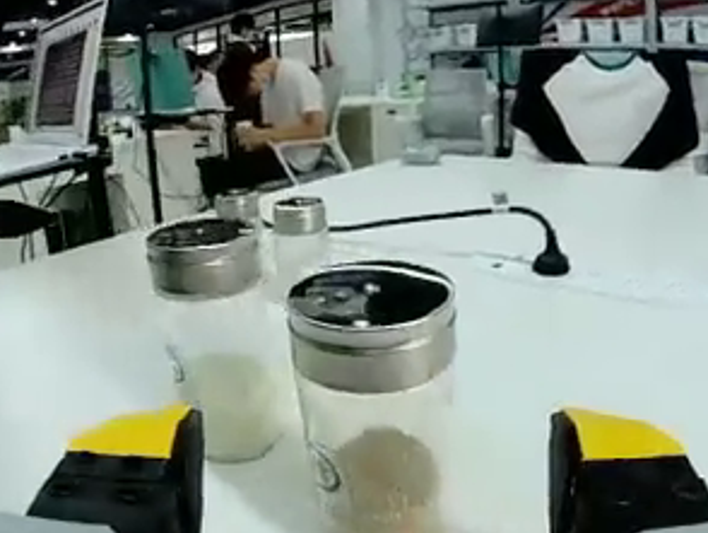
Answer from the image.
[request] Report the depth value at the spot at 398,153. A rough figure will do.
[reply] 343 centimeters.
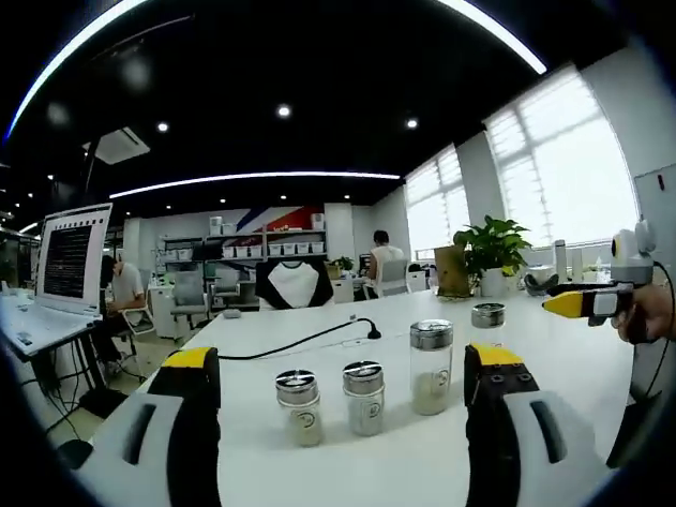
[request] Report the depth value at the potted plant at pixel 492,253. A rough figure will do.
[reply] 79 centimeters.
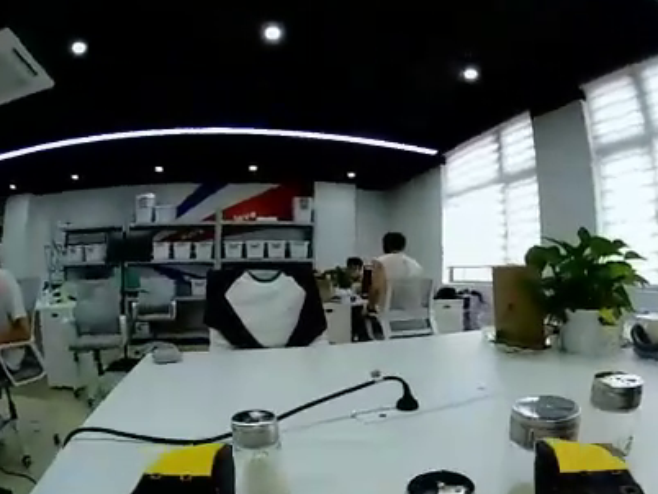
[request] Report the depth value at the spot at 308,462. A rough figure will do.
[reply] 34 centimeters.
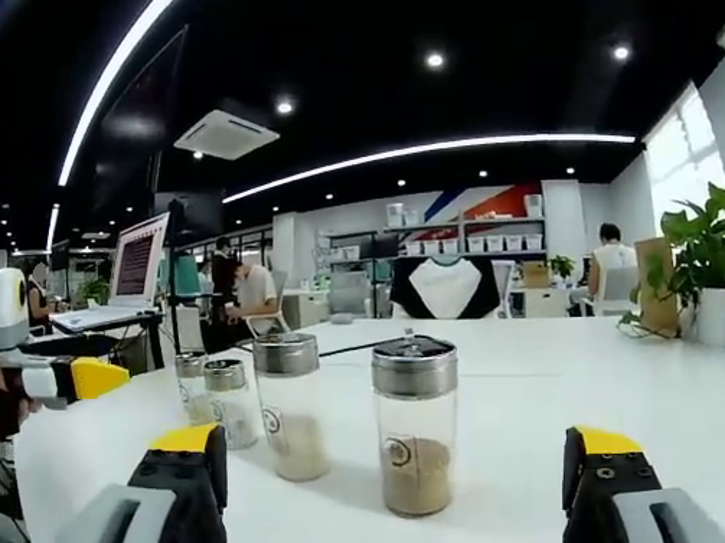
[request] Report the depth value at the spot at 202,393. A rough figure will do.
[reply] 29 centimeters.
